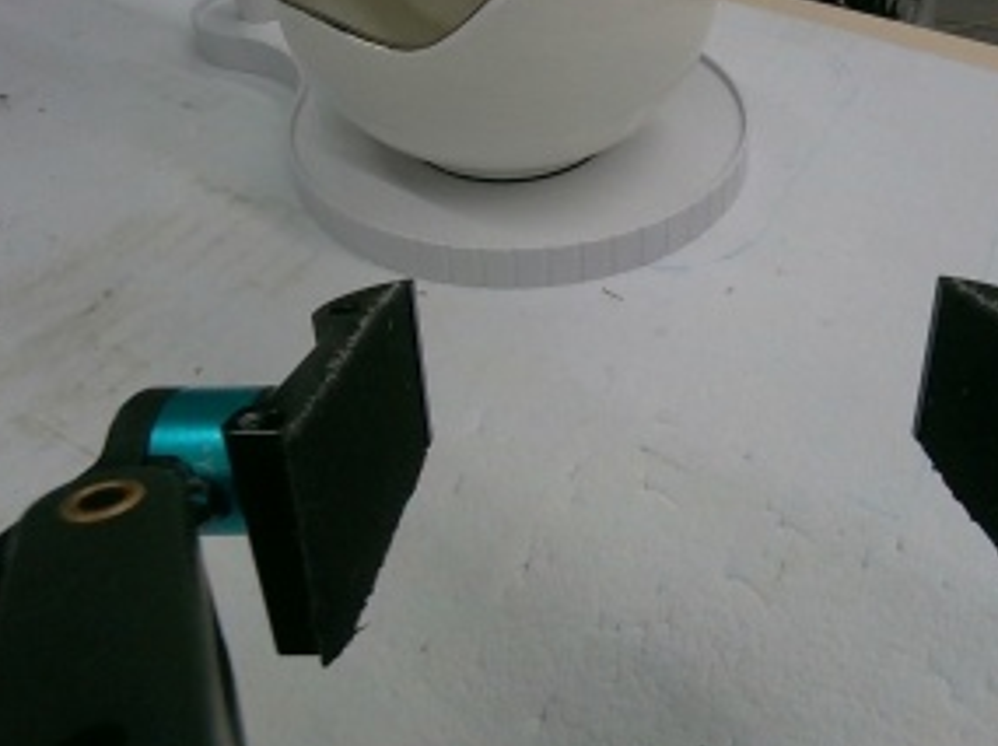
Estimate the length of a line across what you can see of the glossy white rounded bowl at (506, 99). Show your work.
Actual span ≈ 11.0 cm
Edges: (332, 102), (702, 44)
Span in the image = √((702 − 332)² + (102 − 44)²) = 375 px
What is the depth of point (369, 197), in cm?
24.3
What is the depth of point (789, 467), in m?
0.193
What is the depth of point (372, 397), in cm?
9.3
